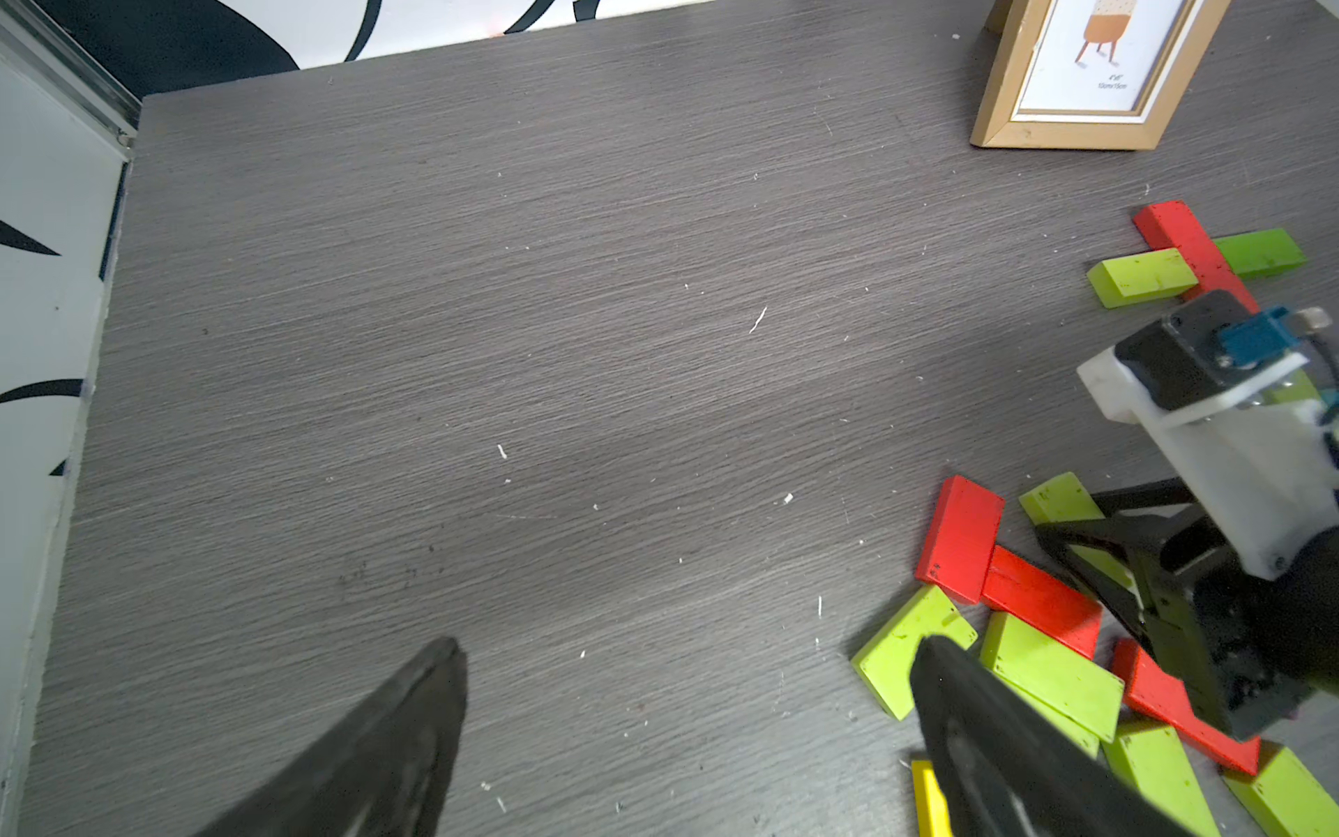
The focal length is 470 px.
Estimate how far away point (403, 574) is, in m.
0.26
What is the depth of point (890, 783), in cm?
22.8
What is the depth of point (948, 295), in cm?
33.3
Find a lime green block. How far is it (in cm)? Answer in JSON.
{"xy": [927, 614], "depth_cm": 24.3}
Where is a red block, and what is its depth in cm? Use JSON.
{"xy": [1025, 591], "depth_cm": 25.0}
